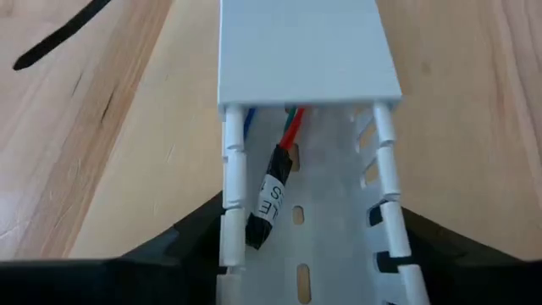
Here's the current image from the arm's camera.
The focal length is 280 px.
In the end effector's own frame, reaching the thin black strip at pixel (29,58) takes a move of 15.1 cm left, 5.4 cm up and 6.9 cm forward.
